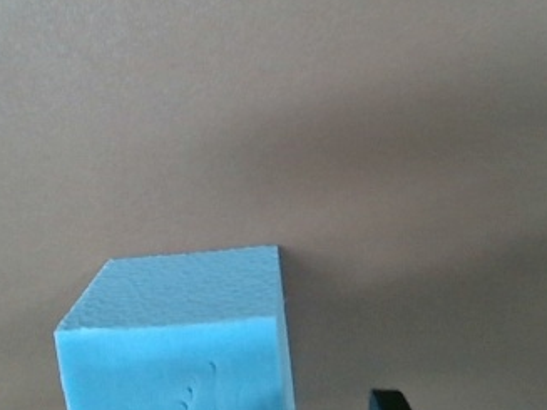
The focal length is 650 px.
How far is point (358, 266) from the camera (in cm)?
21.9
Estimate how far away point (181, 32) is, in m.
0.210
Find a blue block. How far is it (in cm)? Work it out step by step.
Location: (173, 347)
Edge pixels: (67, 402), (291, 383)
Size in pixels = √((291 − 67)² + (402 − 383)²) = 225 px
True size ≈ 5.8 cm
Distance from the camera = focal length × true size ÷ size in pixels = 650 × 5.8 ÷ 225 = 16.8 cm
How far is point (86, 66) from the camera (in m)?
0.215
